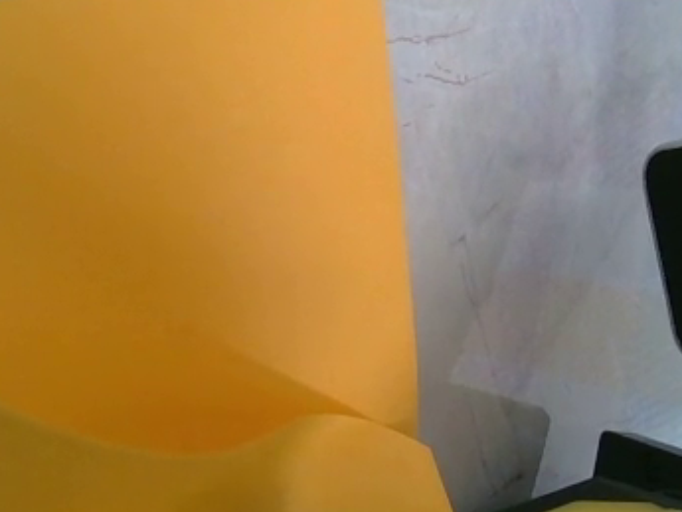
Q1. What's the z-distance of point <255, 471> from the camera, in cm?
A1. 8.8cm or so.

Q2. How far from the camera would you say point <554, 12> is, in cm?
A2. 13.5cm or so.

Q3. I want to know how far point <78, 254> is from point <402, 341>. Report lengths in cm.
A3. It comes to 5.2cm.

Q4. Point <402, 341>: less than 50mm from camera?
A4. No

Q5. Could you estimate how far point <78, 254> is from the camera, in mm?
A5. I'd estimate 70mm.

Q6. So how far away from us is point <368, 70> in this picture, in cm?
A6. I'd say 9.8cm.

